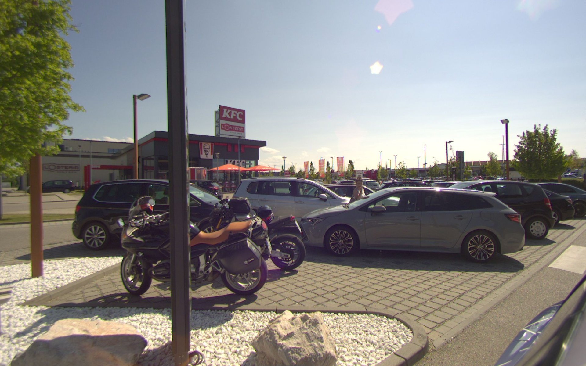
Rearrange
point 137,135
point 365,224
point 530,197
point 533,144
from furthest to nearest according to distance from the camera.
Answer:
point 533,144 > point 137,135 > point 530,197 > point 365,224

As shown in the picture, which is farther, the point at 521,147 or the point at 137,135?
the point at 521,147

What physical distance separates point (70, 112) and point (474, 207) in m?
6.72

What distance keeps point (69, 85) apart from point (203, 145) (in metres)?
35.6

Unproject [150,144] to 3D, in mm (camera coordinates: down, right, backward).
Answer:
(-3858, -15830, -34693)

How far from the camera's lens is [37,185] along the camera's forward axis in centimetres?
459

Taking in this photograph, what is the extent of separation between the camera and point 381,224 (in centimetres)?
611

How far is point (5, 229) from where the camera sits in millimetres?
9918

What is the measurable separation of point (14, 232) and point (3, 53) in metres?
9.61

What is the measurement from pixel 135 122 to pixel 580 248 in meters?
18.0

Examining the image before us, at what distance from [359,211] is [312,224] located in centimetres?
101

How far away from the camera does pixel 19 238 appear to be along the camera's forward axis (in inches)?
327

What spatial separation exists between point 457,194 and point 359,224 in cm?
203

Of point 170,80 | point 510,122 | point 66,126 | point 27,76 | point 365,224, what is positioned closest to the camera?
point 170,80

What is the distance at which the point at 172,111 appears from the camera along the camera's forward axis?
2.26 metres

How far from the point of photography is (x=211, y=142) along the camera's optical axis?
38.5 meters

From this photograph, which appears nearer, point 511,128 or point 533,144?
point 533,144

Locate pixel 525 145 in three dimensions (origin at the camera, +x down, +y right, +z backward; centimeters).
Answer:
(-238, 1712, -2191)

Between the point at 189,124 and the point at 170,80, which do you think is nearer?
the point at 170,80

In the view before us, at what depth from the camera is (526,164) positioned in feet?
69.8

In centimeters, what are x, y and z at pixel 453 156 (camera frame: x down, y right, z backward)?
(-313, 2378, -4384)

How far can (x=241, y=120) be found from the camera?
261 feet

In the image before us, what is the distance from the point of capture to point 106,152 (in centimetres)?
6342
